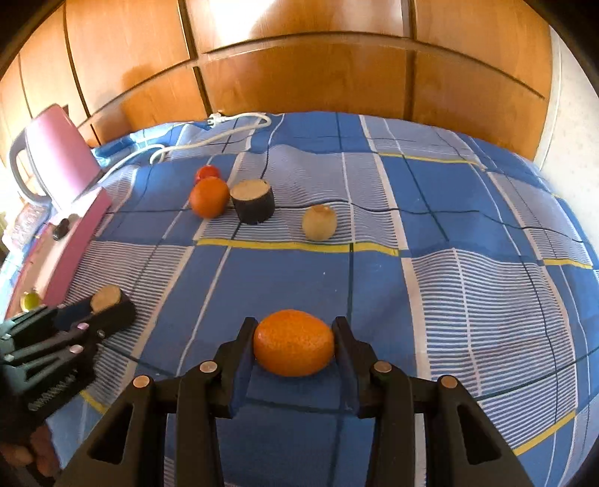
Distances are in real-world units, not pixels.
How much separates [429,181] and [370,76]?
249 mm

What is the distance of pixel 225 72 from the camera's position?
0.996ft

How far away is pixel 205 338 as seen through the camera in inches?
4.98

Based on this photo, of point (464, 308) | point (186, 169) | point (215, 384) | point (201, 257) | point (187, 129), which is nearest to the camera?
point (215, 384)

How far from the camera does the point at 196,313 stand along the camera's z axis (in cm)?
13.8

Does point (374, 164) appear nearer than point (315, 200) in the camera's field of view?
No

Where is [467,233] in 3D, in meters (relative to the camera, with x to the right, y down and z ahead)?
(0.145, -0.024, 0.152)

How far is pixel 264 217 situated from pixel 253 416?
0.147 m

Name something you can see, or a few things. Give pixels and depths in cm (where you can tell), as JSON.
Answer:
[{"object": "pale wall", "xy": [576, 112]}, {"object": "mandarin", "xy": [293, 342], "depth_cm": 9.2}]

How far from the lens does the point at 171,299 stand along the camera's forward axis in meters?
0.147

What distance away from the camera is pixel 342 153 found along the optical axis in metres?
0.249

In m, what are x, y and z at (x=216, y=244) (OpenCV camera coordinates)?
(-0.063, -0.014, 0.179)

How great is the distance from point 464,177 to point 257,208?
235 millimetres

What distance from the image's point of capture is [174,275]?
163mm

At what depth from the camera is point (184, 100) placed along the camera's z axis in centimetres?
34.5

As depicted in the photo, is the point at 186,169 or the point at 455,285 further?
the point at 186,169

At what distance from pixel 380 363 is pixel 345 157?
230mm

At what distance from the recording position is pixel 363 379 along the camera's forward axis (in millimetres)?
70
